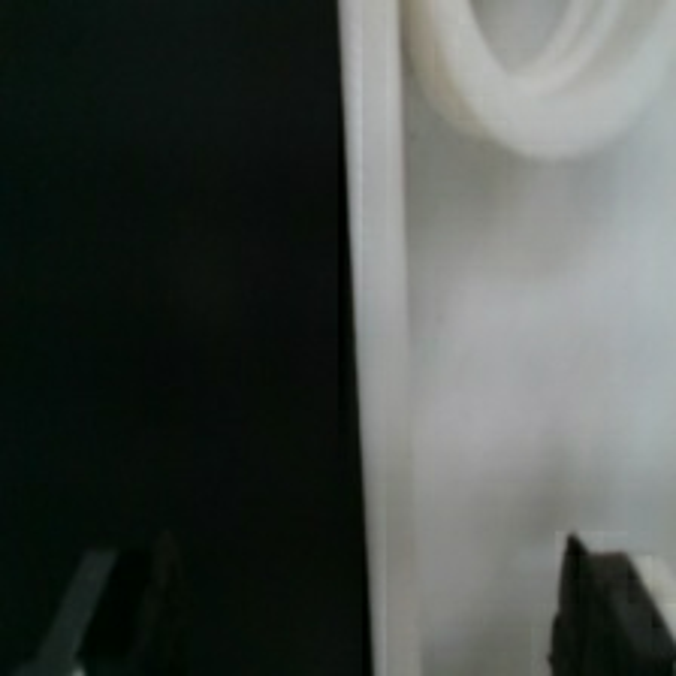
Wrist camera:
Query: Give the depth of pixel [185, 351] relative to the camera. Answer in a sentence.
Result: It's 8.9 centimeters away.
Query: Estimate, in the real 3D scene, the distance from pixel [472, 402] to pixel [119, 261]. Tell me briefly.
Result: Somewhere around 6.6 centimeters.
Query: Would you say pixel [508, 520] lies more than 21 centimeters from where the camera is? True or false?
Result: false
Query: What's the range from the camera to pixel [119, 261]? Tell me briefly.
Result: Somewhere near 8.7 centimeters.
